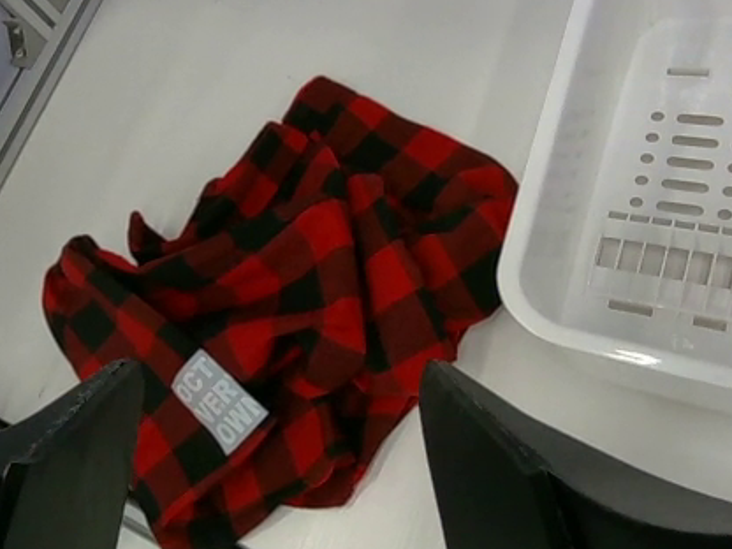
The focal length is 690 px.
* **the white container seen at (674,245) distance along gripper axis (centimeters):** 25
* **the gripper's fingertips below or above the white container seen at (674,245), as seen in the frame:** below
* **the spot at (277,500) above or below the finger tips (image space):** below
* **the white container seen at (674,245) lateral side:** right
